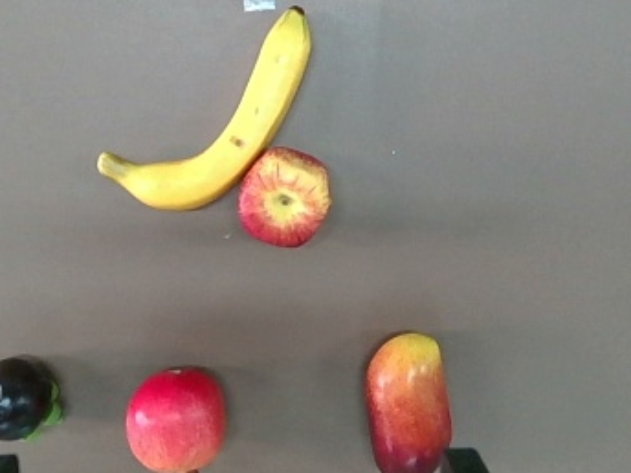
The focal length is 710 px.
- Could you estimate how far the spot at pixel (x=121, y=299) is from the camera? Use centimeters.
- 57.0 cm
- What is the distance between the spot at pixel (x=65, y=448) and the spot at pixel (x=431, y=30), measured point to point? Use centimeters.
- 45.3 cm
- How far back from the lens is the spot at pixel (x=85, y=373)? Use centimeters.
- 58.3 cm
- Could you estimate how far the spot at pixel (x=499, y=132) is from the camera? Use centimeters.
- 54.9 cm
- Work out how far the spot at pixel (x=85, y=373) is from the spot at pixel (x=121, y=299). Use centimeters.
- 7.2 cm
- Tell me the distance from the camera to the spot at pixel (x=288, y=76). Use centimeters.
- 50.5 cm
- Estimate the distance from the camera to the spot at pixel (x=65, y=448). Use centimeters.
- 59.8 cm
